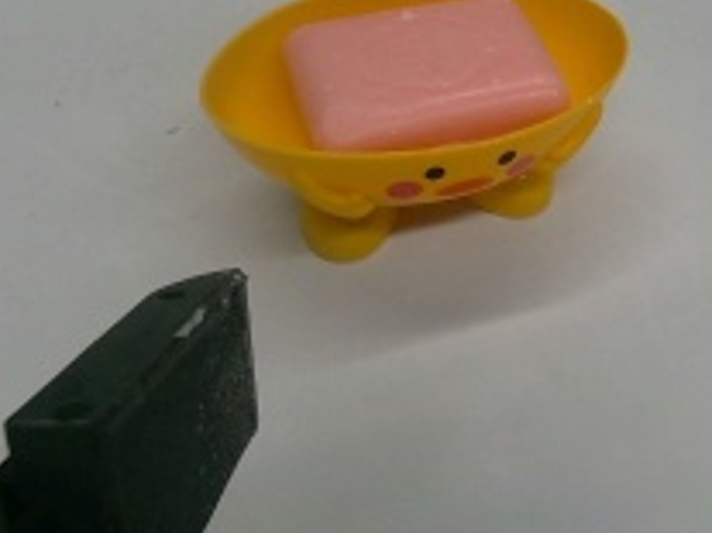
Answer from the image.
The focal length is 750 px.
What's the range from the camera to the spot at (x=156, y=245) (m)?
~0.249 meters.

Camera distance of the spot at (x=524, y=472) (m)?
~0.202 meters.

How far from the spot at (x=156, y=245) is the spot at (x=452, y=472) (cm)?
~11.9 centimeters.

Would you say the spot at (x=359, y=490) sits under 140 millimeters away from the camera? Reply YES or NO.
NO.

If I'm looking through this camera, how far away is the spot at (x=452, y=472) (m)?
~0.203 meters.

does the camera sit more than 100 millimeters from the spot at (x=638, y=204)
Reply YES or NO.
YES.

